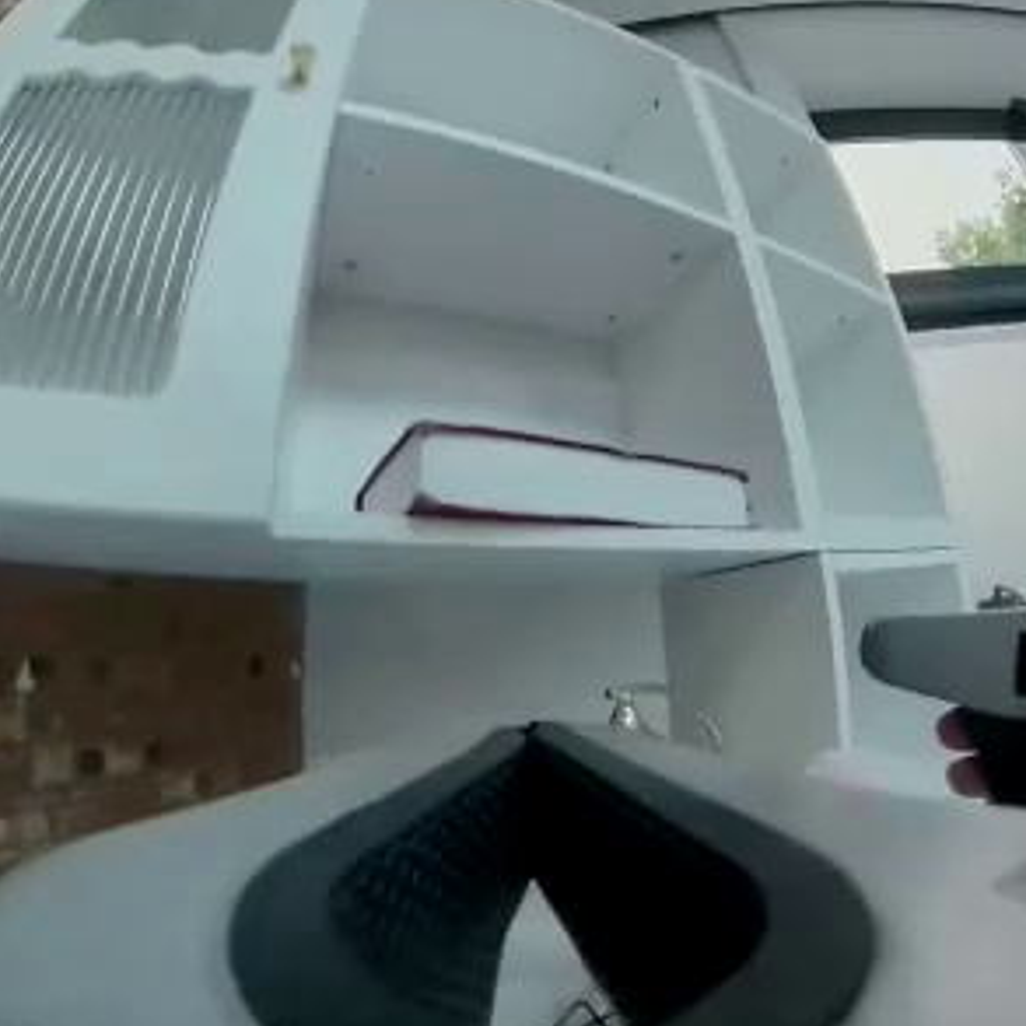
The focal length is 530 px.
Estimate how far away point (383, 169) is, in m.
0.404
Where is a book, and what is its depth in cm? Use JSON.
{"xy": [439, 474], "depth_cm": 27.9}
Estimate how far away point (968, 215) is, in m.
1.198
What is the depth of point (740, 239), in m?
0.485
